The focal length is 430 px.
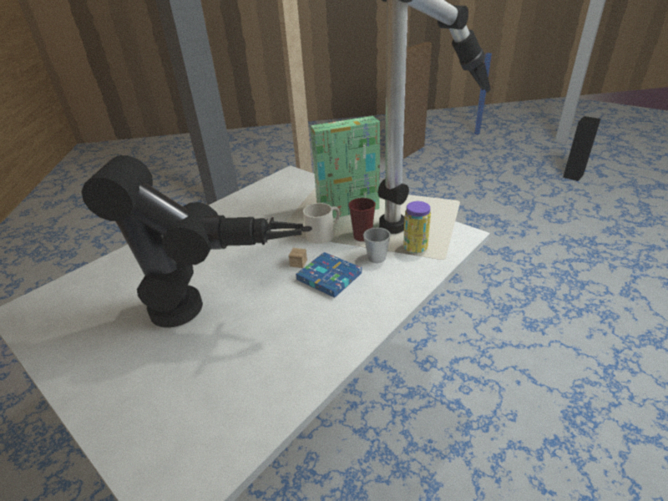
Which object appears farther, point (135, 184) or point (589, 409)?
point (589, 409)

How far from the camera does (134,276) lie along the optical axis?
4.012 feet

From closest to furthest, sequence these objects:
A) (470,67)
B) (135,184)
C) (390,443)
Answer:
(135,184)
(470,67)
(390,443)

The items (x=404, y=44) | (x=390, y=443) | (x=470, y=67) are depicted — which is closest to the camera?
(x=404, y=44)

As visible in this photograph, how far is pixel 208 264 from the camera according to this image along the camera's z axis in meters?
1.25

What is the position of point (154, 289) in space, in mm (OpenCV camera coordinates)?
(-410, 89, 988)

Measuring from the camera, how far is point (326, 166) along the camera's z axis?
1.31 metres

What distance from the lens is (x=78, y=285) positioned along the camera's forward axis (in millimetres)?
1202

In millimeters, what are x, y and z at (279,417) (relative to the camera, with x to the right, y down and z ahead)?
(-105, 323, 831)

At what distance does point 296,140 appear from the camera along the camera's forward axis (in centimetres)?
274.1

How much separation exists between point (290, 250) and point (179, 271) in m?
0.36

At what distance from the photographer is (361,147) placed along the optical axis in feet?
4.31

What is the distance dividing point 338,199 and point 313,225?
0.550ft

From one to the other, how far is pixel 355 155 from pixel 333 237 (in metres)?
0.26

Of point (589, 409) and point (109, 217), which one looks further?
point (589, 409)

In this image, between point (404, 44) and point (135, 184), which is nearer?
point (135, 184)

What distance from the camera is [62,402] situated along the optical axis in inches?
34.87

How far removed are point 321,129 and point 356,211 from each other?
266 mm

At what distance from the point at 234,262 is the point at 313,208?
290 mm

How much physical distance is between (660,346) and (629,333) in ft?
0.40

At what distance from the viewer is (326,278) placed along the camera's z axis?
1136 millimetres

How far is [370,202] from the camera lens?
4.216ft

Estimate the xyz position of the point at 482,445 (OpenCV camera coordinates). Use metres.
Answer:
(0.545, 0.717, 1.585)
